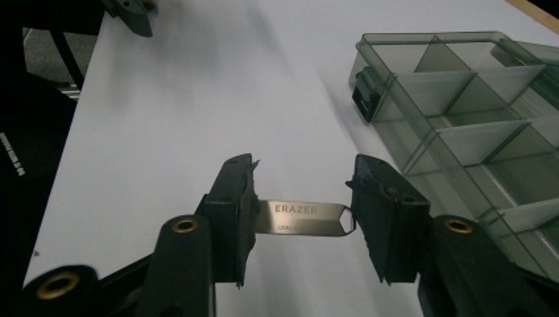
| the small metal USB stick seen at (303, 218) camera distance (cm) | 9 |
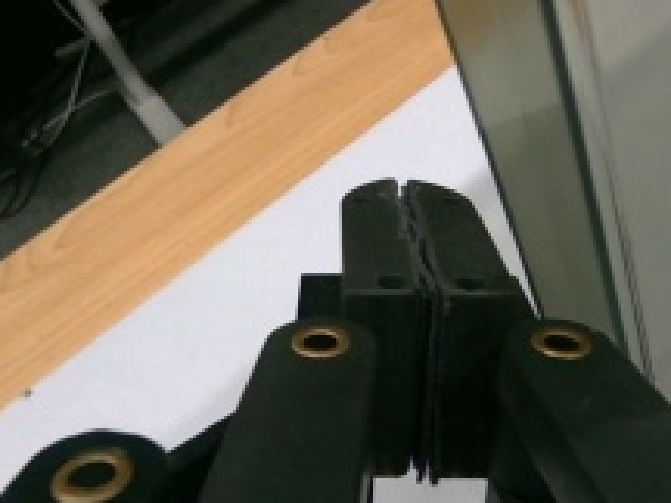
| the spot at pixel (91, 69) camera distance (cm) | 172 |
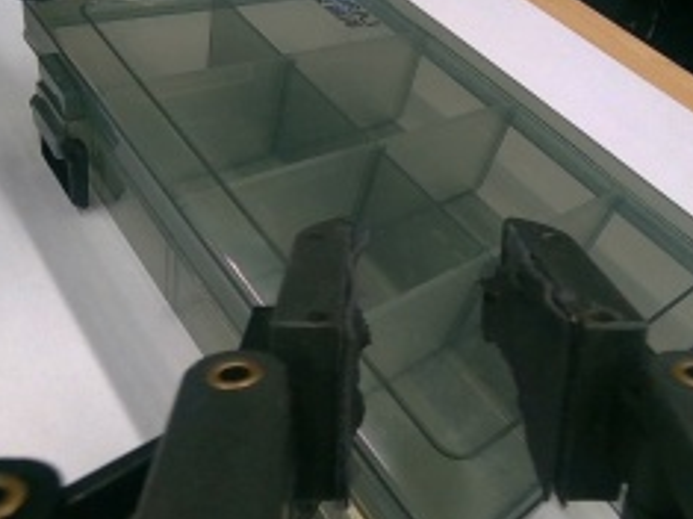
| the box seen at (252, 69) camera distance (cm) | 20 |
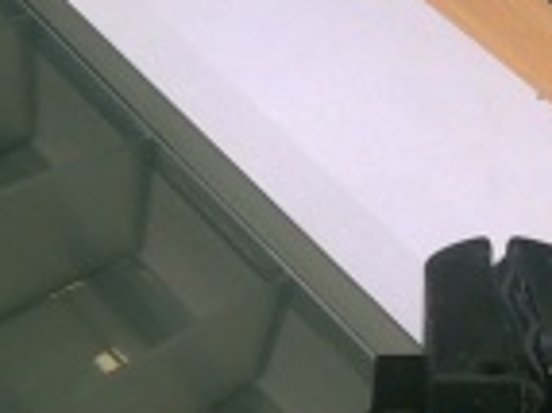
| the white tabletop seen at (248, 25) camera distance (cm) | 31 |
